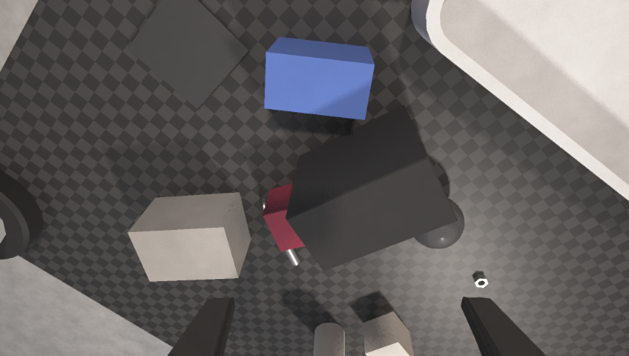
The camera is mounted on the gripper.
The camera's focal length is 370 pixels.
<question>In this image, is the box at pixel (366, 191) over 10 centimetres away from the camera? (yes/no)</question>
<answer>yes</answer>
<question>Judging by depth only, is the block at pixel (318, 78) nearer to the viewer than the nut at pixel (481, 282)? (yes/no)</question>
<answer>yes</answer>
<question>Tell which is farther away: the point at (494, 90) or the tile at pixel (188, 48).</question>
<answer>That would be the tile at pixel (188, 48).</answer>
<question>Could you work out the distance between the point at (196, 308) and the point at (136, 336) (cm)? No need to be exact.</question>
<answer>Roughly 129 centimetres.</answer>
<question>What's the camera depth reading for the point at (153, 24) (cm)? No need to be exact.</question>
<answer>Roughly 23 centimetres.</answer>
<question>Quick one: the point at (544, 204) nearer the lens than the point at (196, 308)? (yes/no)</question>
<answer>yes</answer>
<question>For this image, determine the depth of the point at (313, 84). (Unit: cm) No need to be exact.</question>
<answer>Its depth is about 20 centimetres.</answer>
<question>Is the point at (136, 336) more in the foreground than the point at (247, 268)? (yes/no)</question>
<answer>no</answer>
